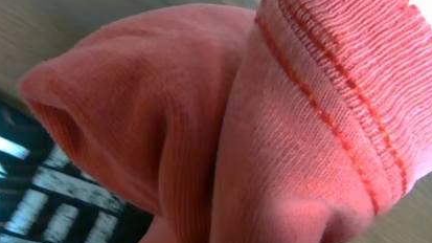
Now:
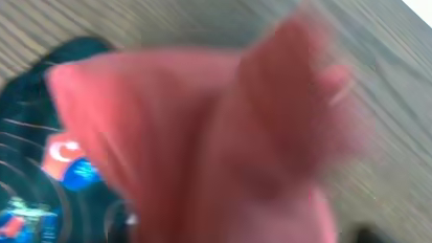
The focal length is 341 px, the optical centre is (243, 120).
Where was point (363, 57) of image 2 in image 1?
[210, 0]
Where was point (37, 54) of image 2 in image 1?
out of view
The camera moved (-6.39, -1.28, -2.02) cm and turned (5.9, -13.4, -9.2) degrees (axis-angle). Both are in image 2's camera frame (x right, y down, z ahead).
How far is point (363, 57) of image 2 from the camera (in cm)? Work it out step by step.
Same point in image 1: (210, 0)
Lens distortion: small
Without the rotation = (210, 0) rotated by (-5.9, 13.4, 9.2) degrees = (306, 40)
Parallax in x = 306 - 363 = -57 px
Pixels from centre = 306 - 243 = 63 px
Depth = (focal length * move right - pixels from centre * move ahead) / parallax = (341 * (-6.39) - 63 * (-2.02)) / (-57) = (-2178.99 - (-127.26)) / (-57) = -2051.73 / (-57) = 36.0 cm
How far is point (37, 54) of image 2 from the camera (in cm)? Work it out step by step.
Same point in image 1: out of view, so can't triangulate
Depth ≈ 24.7 cm
